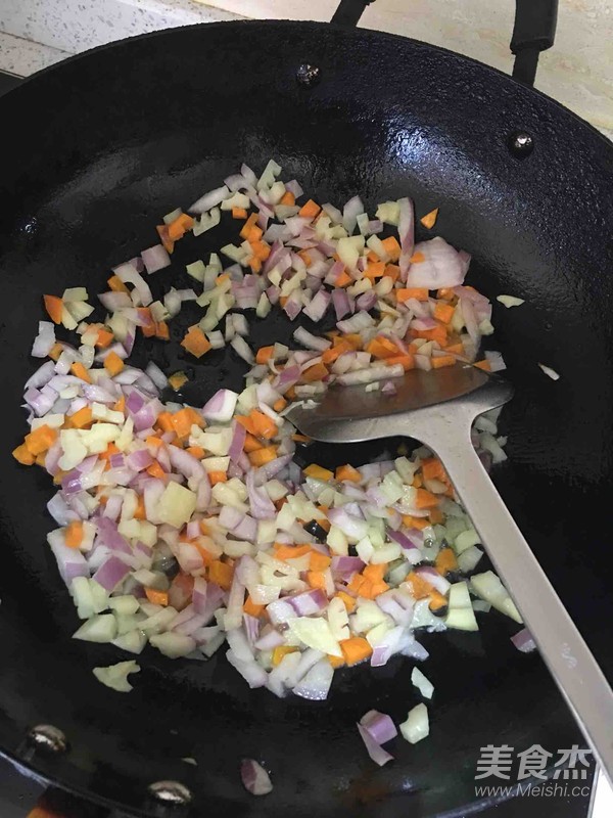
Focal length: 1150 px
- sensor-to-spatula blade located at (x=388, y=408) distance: 489 mm
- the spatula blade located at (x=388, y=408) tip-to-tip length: 93 mm
